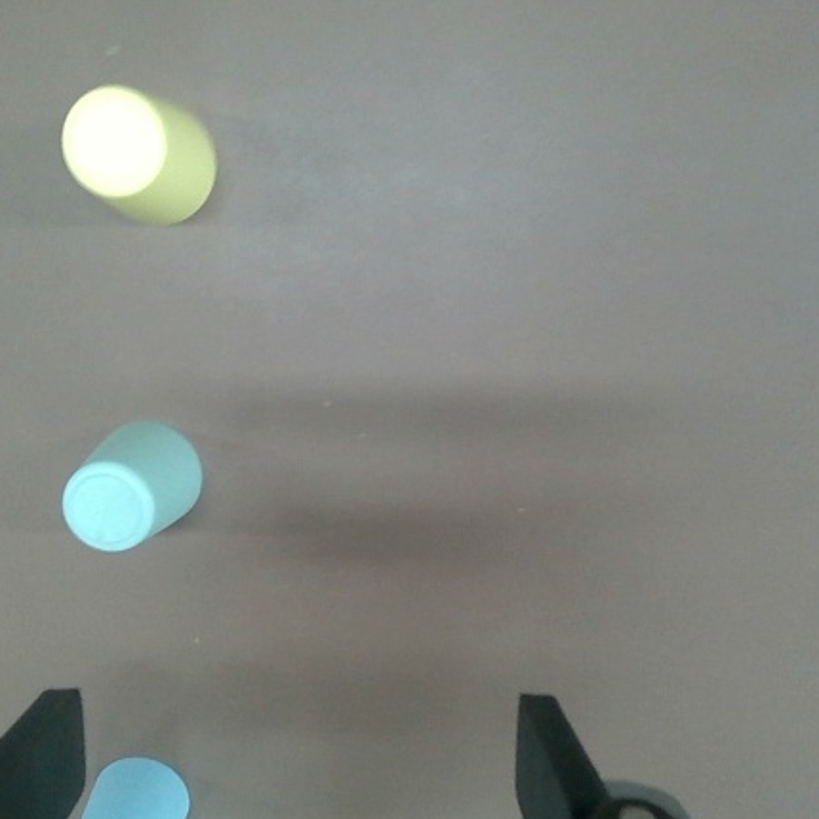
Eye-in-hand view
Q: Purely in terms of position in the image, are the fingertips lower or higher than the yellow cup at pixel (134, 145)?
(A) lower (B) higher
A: A
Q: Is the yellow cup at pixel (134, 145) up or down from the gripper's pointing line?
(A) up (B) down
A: A
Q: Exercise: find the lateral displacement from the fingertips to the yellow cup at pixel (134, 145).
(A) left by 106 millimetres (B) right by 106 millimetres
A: A
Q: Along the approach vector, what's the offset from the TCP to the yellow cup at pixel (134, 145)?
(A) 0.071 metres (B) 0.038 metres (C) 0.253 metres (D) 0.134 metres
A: C
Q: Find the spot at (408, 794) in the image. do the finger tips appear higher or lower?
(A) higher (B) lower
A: A
